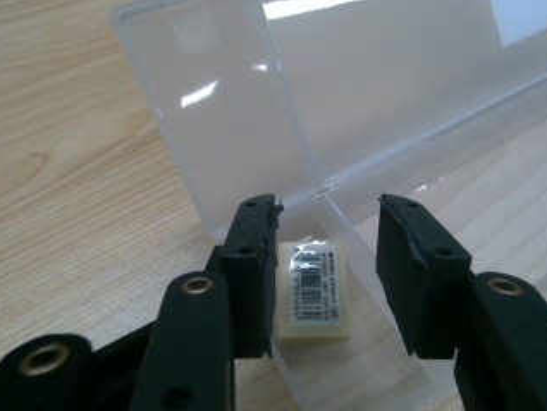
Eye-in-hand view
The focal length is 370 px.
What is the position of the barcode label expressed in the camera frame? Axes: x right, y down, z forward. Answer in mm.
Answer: [8, 24, 122]
